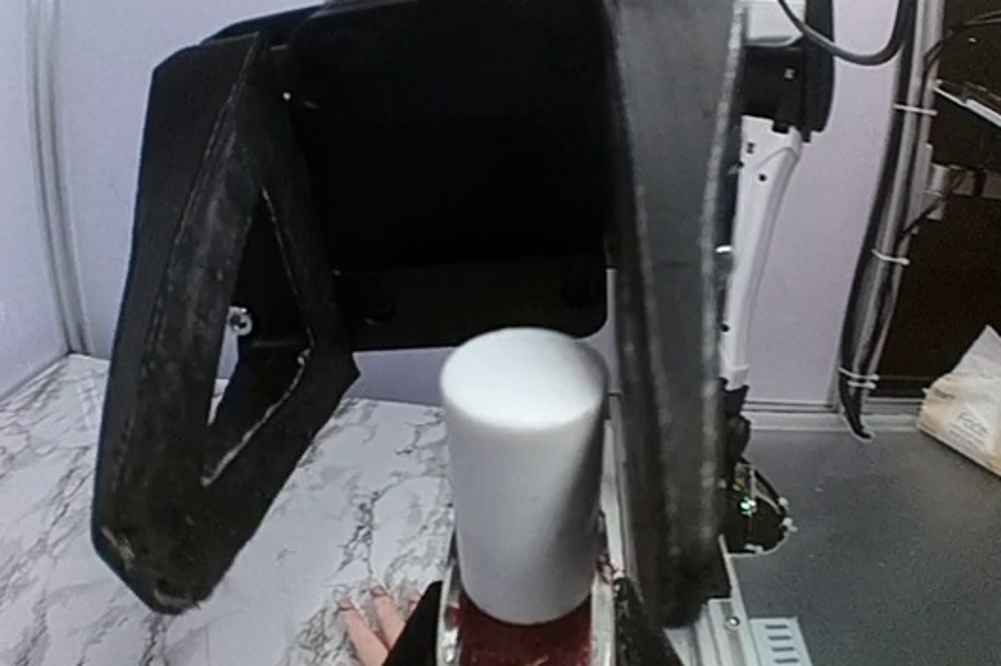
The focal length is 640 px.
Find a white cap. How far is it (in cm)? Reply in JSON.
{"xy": [524, 391], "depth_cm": 5.6}
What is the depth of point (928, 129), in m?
0.567
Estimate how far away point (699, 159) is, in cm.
6.8
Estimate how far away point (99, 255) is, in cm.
70.9
